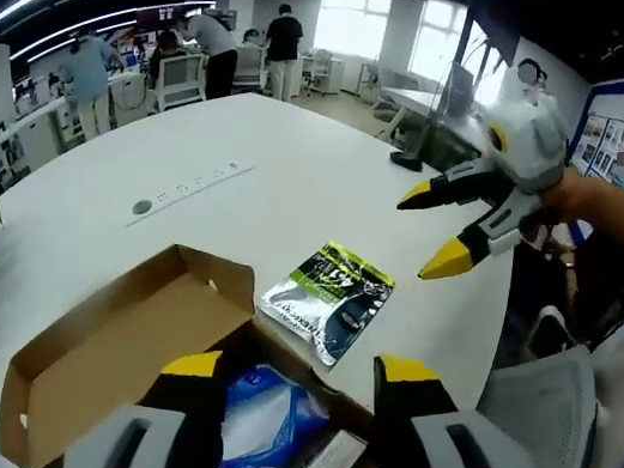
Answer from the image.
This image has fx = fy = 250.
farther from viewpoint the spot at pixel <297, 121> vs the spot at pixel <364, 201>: The spot at pixel <297, 121>
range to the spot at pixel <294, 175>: 51.6 centimetres
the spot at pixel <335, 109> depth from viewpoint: 322.8 centimetres
